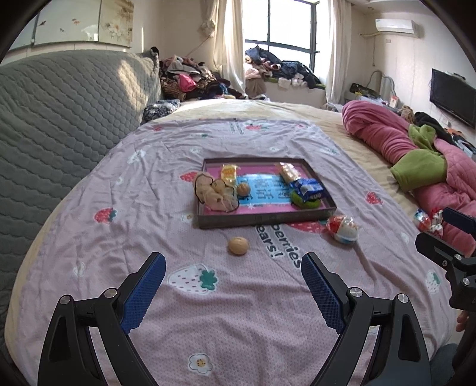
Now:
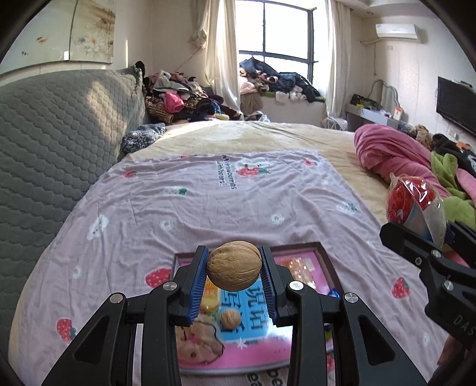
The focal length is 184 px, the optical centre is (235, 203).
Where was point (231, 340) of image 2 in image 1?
[243, 204]
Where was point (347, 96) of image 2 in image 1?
[347, 84]
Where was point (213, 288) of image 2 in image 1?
[231, 173]
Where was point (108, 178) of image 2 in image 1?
[139, 131]
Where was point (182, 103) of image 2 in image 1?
[194, 84]
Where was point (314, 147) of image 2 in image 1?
[308, 119]
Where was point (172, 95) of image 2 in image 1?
[186, 77]
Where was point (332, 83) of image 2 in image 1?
[332, 72]
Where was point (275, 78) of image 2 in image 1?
[278, 65]
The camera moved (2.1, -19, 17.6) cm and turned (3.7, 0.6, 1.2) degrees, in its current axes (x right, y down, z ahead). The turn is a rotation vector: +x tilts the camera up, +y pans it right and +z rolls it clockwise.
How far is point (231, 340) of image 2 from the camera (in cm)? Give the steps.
In image 1: (243, 204)
Lens distortion: too large to triangulate
Depth ≈ 23.3 cm
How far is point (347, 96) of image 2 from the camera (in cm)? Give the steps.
In image 1: (347, 84)
Lens distortion: too large to triangulate
Depth ≈ 219.5 cm
